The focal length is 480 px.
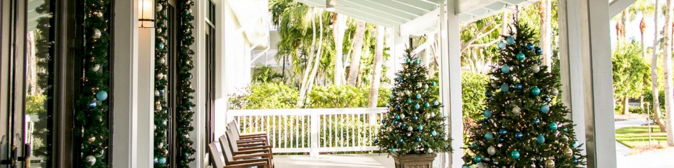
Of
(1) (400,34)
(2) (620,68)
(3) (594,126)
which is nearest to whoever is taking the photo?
(3) (594,126)

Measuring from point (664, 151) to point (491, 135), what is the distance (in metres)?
9.49

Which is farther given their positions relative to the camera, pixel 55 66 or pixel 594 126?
pixel 594 126

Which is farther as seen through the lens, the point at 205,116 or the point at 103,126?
the point at 205,116

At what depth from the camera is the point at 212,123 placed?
6504 millimetres

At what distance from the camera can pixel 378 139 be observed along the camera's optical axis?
6199 mm

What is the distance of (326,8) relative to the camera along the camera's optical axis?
6035mm

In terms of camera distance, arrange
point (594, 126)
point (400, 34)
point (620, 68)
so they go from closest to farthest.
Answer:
point (594, 126) → point (400, 34) → point (620, 68)

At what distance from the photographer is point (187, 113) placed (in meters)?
4.71

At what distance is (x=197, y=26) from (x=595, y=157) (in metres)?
3.94

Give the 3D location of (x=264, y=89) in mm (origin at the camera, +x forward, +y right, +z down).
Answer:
(9625, -1439, 111)

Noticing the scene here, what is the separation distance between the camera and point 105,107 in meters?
2.71

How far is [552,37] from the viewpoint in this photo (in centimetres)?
2027

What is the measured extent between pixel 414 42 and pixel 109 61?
18.5 ft

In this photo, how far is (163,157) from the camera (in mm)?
3887

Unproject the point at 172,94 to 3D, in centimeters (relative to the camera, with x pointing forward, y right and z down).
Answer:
(454, -155, 10)

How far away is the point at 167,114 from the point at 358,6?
12.4 feet

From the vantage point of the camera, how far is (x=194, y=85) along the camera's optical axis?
17.1ft

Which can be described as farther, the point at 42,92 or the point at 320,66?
the point at 320,66

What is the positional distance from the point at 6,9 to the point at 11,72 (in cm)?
26

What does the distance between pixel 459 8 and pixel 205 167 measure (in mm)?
3604

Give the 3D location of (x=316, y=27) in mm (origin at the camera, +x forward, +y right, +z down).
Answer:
(16969, -716, -1993)

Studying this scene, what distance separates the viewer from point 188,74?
471 cm
